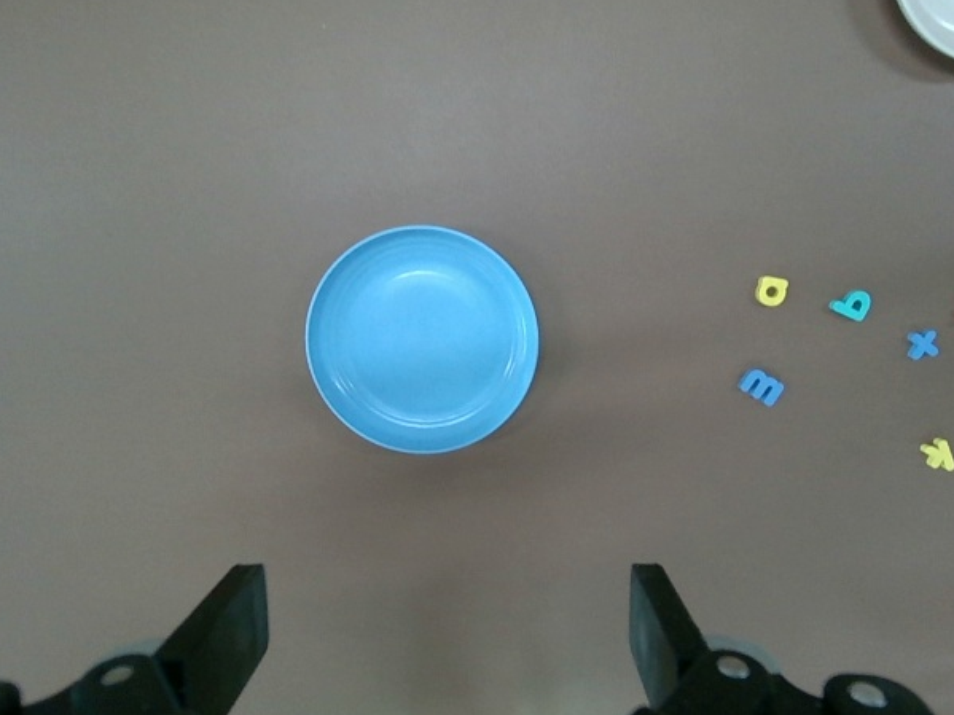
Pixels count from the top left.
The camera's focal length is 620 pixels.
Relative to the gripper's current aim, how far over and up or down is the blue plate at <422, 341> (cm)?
left 4.9, up 3.1
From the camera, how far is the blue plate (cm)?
54.4
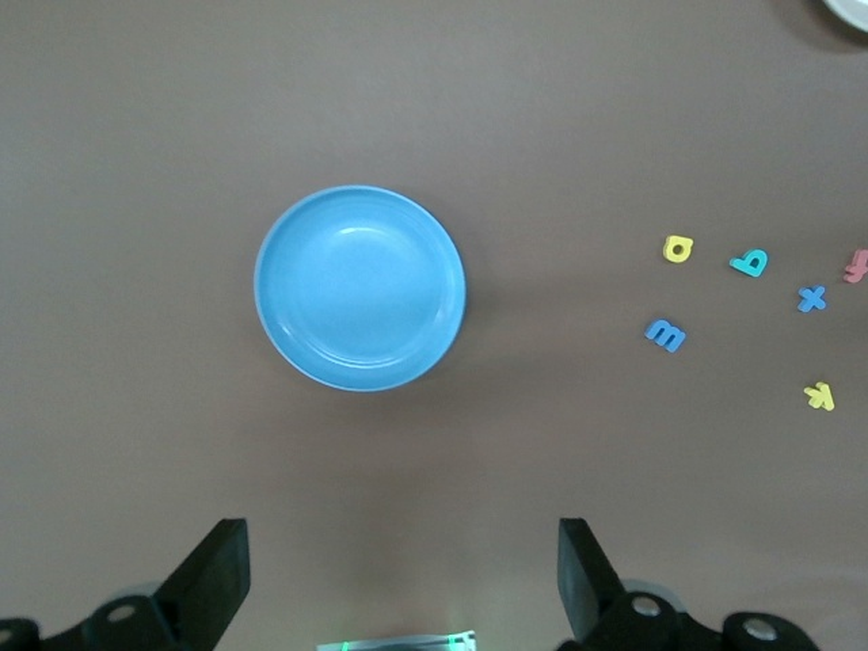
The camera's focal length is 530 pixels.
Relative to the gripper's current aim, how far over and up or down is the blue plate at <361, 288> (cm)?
left 6.5, up 7.3
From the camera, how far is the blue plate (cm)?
51.4
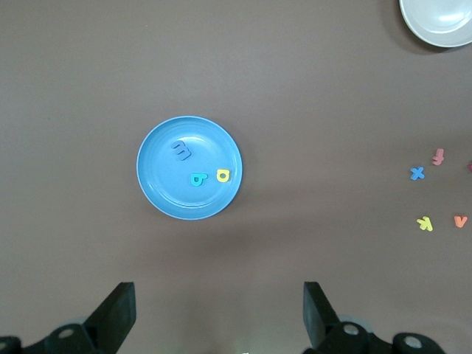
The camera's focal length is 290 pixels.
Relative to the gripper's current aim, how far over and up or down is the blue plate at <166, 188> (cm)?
left 13.1, up 1.1
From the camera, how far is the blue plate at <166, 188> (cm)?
55.9
